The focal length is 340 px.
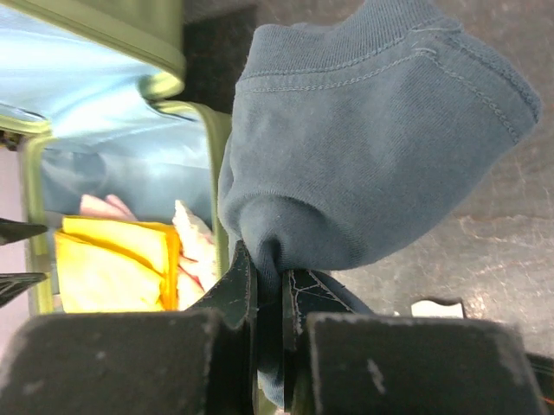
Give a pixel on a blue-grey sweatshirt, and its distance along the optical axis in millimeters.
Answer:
(372, 138), 116 millimeters

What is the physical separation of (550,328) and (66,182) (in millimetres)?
697

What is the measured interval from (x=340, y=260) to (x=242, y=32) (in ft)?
1.399

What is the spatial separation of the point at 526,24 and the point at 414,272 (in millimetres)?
253

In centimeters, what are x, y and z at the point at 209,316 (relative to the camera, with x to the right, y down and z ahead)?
(-0.7, 1.1, 3.5)

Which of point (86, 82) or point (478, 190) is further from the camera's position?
point (86, 82)

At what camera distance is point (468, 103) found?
0.110m

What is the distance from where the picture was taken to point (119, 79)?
0.355m

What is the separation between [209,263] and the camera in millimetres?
427

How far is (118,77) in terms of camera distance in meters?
0.351

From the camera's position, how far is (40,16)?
0.755ft

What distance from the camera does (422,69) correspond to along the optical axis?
11.3 centimetres

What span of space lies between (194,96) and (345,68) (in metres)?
0.425

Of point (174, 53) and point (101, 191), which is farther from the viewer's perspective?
point (101, 191)

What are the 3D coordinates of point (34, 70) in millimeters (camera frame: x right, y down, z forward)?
(-263, -150, 362)

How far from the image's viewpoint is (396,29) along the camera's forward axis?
119 mm

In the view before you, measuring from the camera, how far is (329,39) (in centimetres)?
12.8

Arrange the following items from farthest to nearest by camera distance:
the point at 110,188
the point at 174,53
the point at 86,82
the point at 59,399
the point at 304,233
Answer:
the point at 110,188
the point at 86,82
the point at 174,53
the point at 304,233
the point at 59,399
